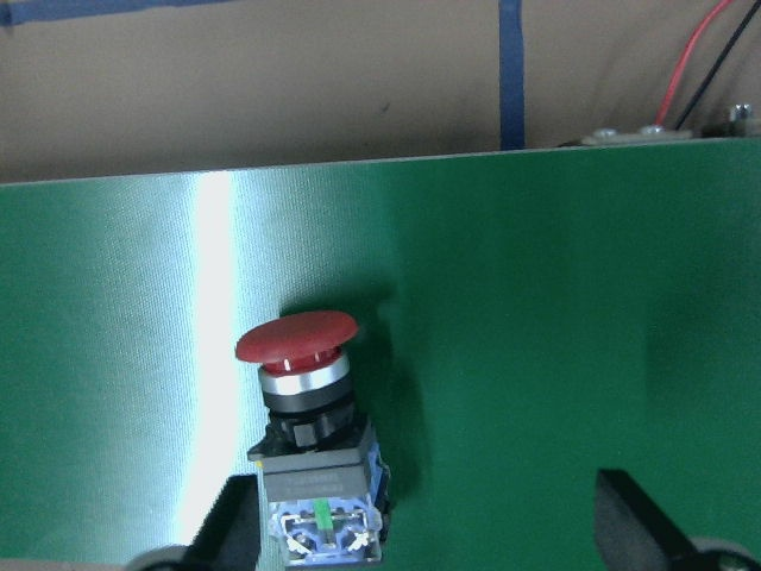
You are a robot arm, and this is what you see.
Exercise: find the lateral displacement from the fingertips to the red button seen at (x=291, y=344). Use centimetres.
left 3.8 centimetres

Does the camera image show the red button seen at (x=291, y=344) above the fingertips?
yes

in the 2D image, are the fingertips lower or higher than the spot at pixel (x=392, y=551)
higher

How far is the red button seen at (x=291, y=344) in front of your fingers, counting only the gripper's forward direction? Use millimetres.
5 millimetres

